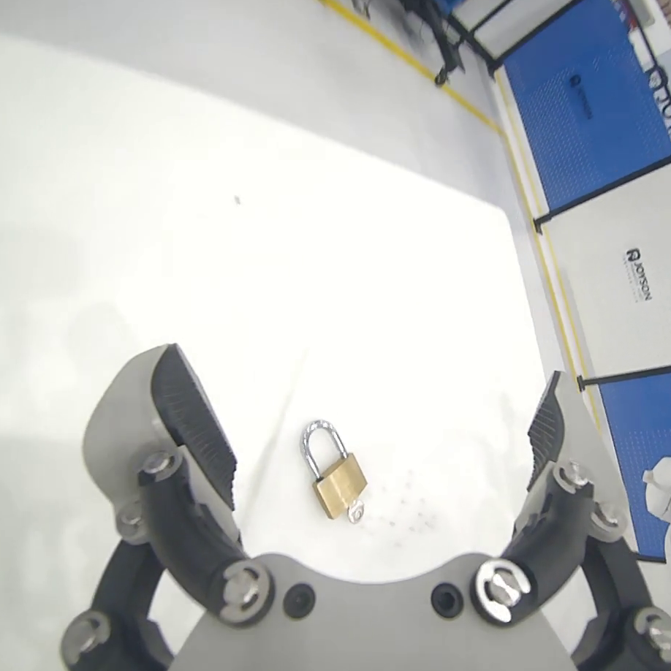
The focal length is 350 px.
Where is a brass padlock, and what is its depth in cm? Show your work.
Position in the image: (338, 486)
Edge pixels: (313, 482), (356, 461)
Apparent size = sqrt((356 - 313)**2 + (482 - 461)**2) = 48 px
Actual size ~ 4.1 cm
Depth = focal length * actual size / apparent size = 350 * 4.1 / 48 = 29.9 cm
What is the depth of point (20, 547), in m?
0.158
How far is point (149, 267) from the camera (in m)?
0.223
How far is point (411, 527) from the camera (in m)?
0.355
